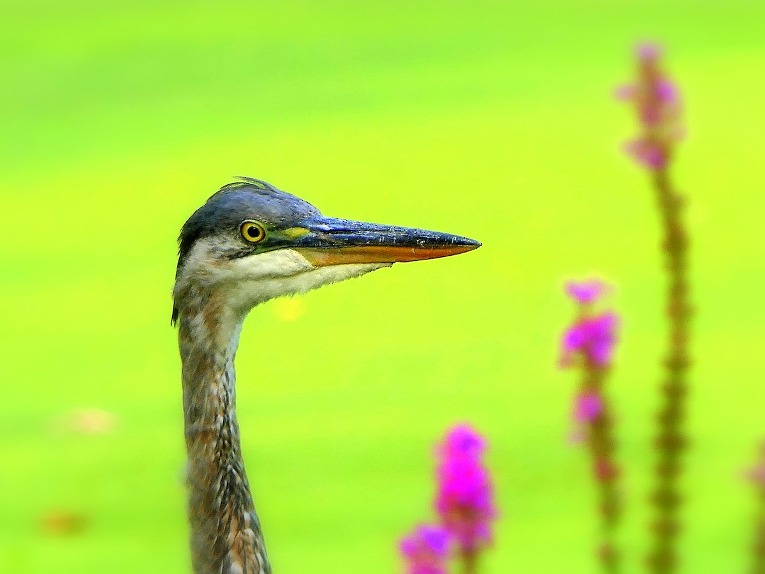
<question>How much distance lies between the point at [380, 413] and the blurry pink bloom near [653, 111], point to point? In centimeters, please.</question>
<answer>~67.1 cm</answer>
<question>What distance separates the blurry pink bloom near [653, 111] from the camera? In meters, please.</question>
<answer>~1.192 m</answer>
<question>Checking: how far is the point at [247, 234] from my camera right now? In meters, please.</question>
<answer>~1.011 m</answer>
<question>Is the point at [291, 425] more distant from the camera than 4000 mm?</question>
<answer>no</answer>
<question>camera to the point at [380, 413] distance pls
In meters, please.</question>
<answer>~1.787 m</answer>
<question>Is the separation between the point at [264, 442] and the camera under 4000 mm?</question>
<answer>yes</answer>
